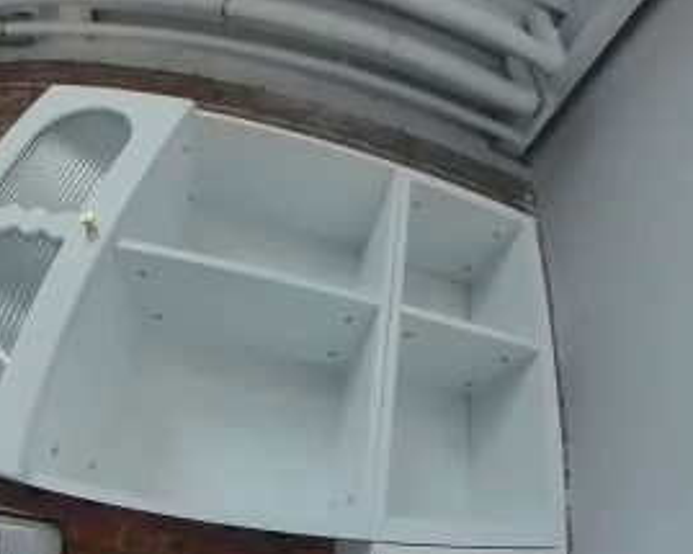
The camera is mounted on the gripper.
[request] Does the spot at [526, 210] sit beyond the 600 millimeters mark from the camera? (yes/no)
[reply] yes
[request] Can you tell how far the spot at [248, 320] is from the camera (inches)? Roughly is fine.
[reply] 25 inches
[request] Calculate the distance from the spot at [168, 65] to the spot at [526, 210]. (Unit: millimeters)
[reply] 1369 millimeters
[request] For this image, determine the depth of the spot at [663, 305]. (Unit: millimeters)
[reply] 721 millimeters
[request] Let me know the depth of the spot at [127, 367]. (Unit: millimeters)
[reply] 626 millimeters
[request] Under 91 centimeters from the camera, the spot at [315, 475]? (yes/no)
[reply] yes
